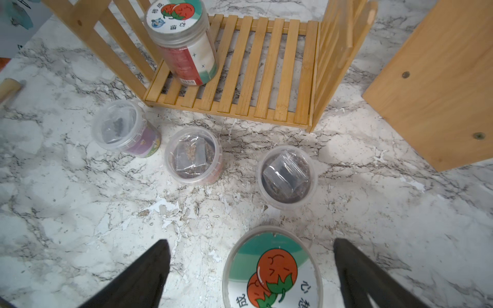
Input: I'd like to know which is nearer the camera: the reddish label at 183,65 or the point at 78,96.
Output: The reddish label at 183,65.
Input: I'd like to know which is nearer the camera: the point at 178,164 or the purple label at 145,141.
Output: The point at 178,164.
Input: I'd like to know which is nearer the camera: the point at 232,253 or the point at 89,200.
Output: The point at 232,253.
Input: I'd like to know which is nearer the camera: the point at 286,265 or the point at 89,149.
Output: The point at 286,265.
Input: Could you work out the distance between the reddish label at 183,65 and the purple label at 145,141 (centimetres)?
Output: Approx. 11.9 cm.
